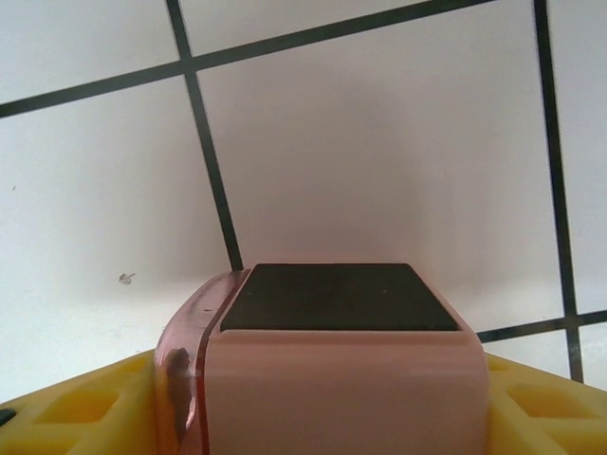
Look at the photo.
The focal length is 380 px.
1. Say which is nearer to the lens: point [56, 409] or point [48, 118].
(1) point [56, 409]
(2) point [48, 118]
1
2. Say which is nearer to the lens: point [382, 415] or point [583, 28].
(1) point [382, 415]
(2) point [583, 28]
1
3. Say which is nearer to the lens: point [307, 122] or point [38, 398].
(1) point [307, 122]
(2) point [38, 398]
2
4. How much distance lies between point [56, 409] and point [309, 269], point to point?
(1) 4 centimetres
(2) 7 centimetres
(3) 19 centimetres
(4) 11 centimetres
2
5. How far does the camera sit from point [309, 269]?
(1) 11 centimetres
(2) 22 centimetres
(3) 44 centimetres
1
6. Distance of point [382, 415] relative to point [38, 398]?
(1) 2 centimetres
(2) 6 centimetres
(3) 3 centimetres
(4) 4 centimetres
2
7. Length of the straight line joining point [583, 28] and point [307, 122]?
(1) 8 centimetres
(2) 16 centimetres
1
